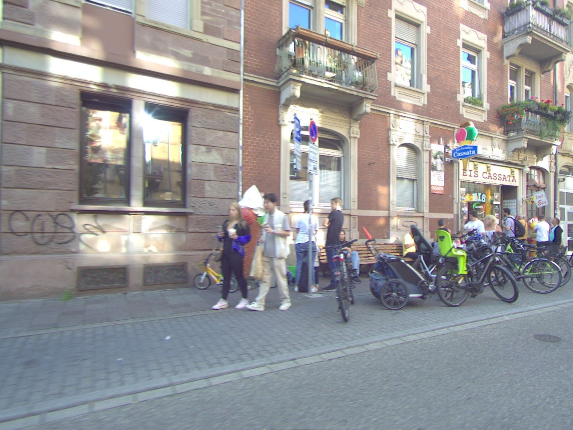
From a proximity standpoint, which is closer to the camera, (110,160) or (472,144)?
(110,160)

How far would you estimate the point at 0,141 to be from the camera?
19.4ft

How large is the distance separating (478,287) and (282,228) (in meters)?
4.14

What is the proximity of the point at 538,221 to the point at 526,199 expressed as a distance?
6.08 ft

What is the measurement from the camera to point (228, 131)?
7705 millimetres

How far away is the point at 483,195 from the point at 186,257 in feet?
35.6

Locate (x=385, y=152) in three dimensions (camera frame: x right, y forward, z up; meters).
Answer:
(2.86, 10.01, 1.73)

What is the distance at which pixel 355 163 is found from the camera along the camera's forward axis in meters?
9.54

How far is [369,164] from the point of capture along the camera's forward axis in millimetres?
9692

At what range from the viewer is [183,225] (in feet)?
23.9

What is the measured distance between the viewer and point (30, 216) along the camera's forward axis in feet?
20.0

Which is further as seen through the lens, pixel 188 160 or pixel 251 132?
pixel 251 132

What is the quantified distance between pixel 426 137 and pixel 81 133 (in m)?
9.12

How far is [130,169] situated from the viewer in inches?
269

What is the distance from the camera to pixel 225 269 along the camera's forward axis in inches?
225

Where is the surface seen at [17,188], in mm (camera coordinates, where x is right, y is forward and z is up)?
(-4402, 6025, 413)

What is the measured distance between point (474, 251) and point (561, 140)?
12.4m

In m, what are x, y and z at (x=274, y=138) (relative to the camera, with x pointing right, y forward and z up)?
(-0.28, 8.35, 1.72)

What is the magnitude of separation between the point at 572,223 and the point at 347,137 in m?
13.5

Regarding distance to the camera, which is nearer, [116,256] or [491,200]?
[116,256]

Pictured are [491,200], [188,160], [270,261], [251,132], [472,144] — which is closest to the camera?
[270,261]

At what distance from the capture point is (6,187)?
5956mm

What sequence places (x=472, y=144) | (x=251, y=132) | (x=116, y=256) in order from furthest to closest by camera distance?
1. (x=472, y=144)
2. (x=251, y=132)
3. (x=116, y=256)
